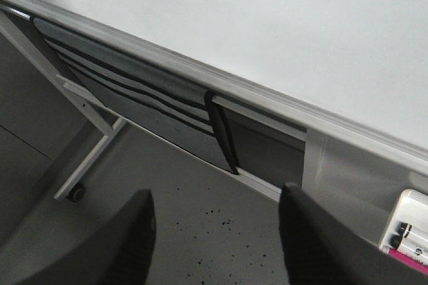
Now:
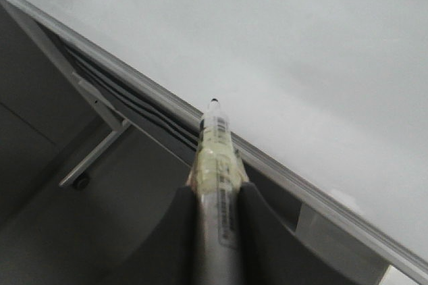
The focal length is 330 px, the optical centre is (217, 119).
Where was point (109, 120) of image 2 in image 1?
[98, 124]
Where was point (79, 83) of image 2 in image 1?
[65, 85]
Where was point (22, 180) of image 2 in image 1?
[16, 197]
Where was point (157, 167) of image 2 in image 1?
[154, 167]
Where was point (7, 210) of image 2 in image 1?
[3, 230]
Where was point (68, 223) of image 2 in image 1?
[68, 236]
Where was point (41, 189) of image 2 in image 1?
[37, 204]
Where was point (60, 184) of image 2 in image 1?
[55, 197]
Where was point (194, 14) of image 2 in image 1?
out of view
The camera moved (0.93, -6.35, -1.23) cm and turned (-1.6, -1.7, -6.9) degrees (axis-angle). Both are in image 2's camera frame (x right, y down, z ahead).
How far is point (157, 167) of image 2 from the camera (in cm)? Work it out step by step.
Same point in image 1: (154, 167)
Lens distortion: small
Without the rotation = (154, 167) rotated by (1.6, 1.7, 6.9) degrees = (160, 150)
Shift in y = 150 − 167 = -17 px
Pixels from centre = 150 − 119 = 31 px
Depth = (focal length × move down − pixels from centre × move ahead) ÷ shift = (330 × (-6.35) − 31 × (-1.23)) ÷ (-17) = (-2095.5 − (-38.13)) ÷ (-17) = -2057.37 ÷ (-17) = 121.0 cm
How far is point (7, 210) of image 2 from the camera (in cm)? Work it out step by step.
Same point in image 1: (3, 230)
Lens distortion: small
Without the rotation = (3, 230) rotated by (1.6, 1.7, 6.9) degrees = (7, 193)
Shift in y = 193 − 210 = -17 px
Pixels from centre = 193 − 119 = 74 px
Depth = (focal length × move down − pixels from centre × move ahead) ÷ shift = (330 × (-6.35) − 74 × (-1.23)) ÷ (-17) = (-2095.5 − (-91.02)) ÷ (-17) = -2004.48 ÷ (-17) = 117.9 cm
